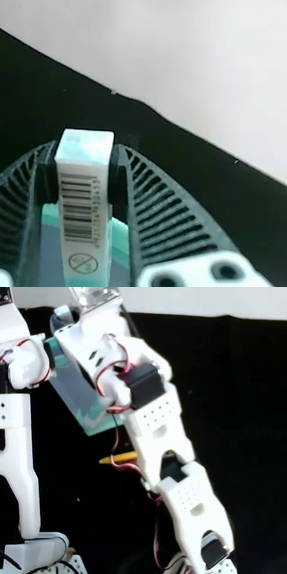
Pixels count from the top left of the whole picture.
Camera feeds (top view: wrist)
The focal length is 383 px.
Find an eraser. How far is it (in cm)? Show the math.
Pixel: (83, 192)
Edges: (59, 210), (111, 212)
Apparent span = sqrt((111 - 59)^2 + (212 - 210)^2) = 52 px
Real span: about 1.8 cm
Distance from the camera = focal length * real span / apparent span = 383 * 1.8 / 52 = 13.3 cm
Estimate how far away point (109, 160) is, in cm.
12.4
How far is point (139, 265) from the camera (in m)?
0.083
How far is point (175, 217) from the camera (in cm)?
9.6
